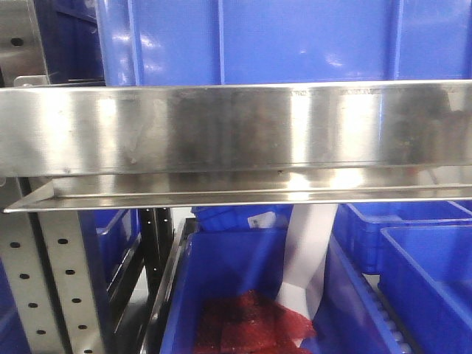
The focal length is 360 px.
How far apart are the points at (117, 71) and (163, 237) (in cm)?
104.2
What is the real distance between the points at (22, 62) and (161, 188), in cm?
21.8
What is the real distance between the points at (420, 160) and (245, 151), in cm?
14.4
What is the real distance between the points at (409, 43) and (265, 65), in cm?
11.8
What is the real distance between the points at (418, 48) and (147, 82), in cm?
22.0
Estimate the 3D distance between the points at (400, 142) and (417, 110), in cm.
2.8
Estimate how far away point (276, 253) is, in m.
0.91
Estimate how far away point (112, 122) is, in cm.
28.5
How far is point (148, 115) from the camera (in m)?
0.28
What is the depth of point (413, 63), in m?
0.30
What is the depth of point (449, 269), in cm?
97.6
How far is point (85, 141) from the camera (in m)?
0.29
